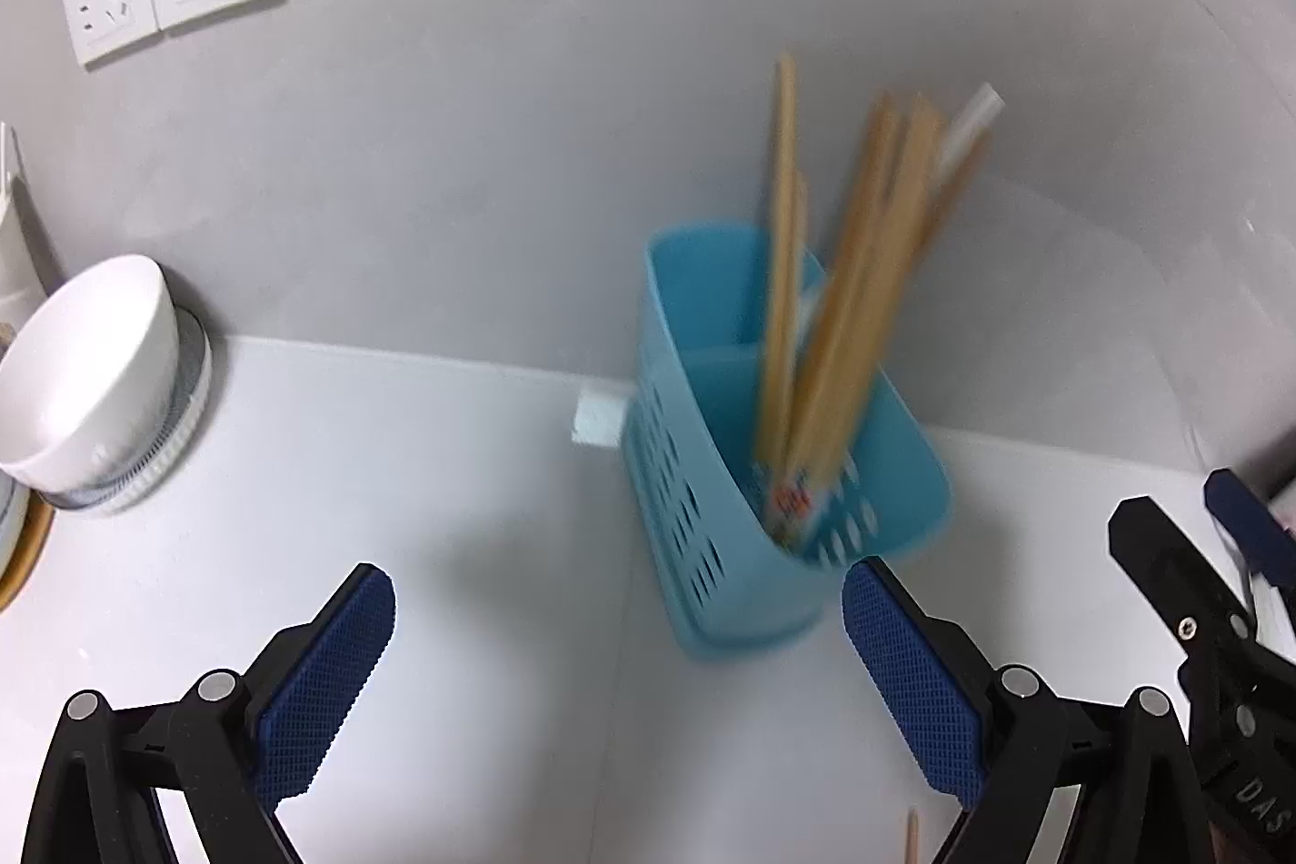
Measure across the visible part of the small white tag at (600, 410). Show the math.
Physical size ≈ 3.7 cm
Edges: (593, 446), (605, 391)
Apparent size = √((605 − 593)² + (446 − 391)²) = 56 px
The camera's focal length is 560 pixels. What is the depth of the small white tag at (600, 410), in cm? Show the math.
Depth = focal length × physical size ÷ apparent size = 560 × 3.7 ÷ 56 = 37.0 cm
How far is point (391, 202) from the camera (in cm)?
24.4
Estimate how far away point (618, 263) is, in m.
0.263
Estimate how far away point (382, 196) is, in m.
0.240
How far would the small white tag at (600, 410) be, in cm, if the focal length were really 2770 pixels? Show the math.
Depth = focal length × physical size ÷ apparent size = 2770 × 3.7 ÷ 56 = 183.0 cm
